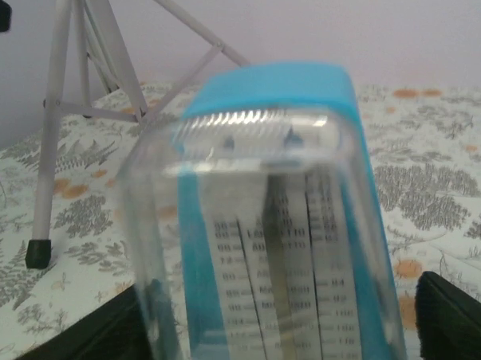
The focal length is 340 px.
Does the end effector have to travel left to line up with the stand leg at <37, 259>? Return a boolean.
true
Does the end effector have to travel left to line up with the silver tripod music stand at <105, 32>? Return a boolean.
true
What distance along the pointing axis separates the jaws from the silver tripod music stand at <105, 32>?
Measured along the approach axis, the fingertips are short of the silver tripod music stand at <105, 32> by 36.3cm.
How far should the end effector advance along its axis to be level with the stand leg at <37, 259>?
Looking down the gripper's axis, the fingertips are behind the stand leg at <37, 259> by 16.7cm.
